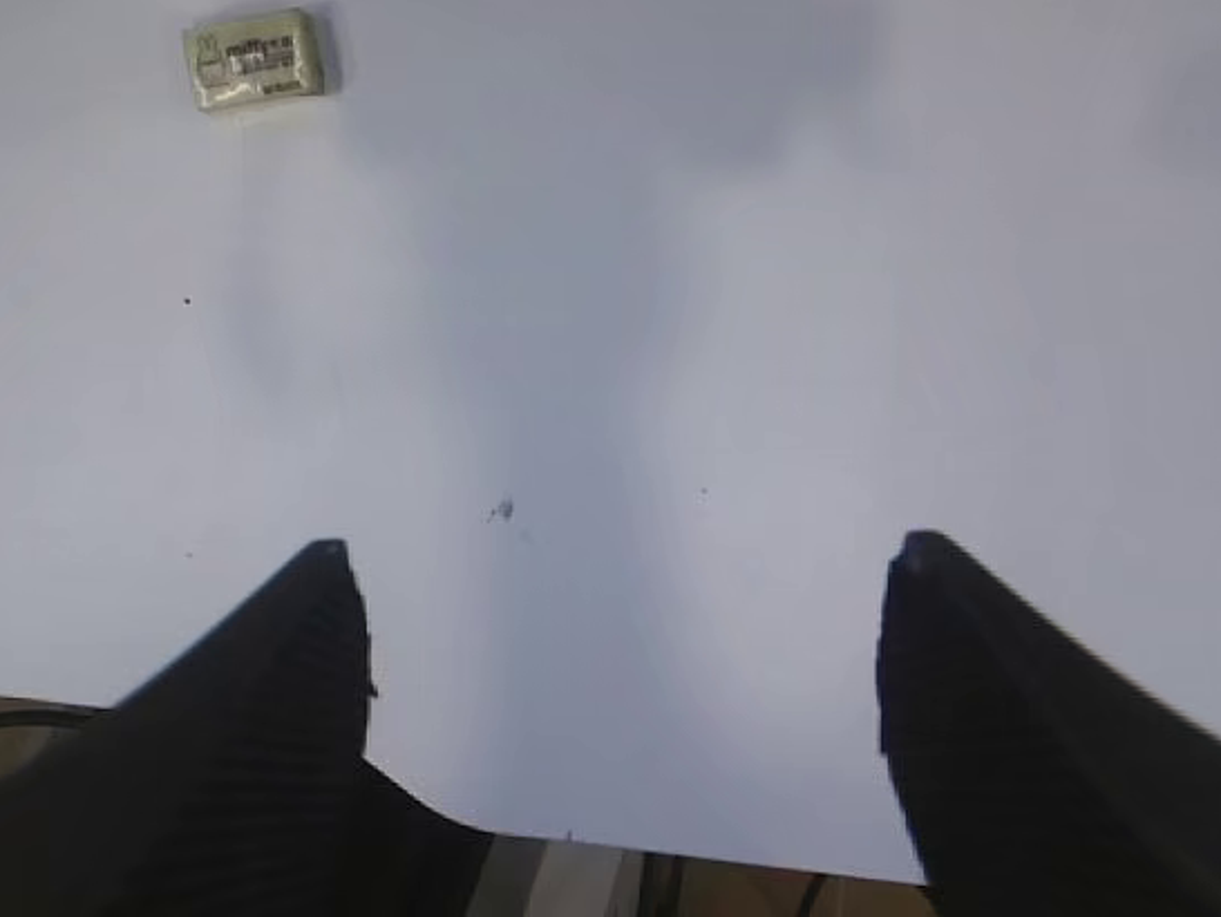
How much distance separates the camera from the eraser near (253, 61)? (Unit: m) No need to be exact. 0.29
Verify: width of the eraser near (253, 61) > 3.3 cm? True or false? False.
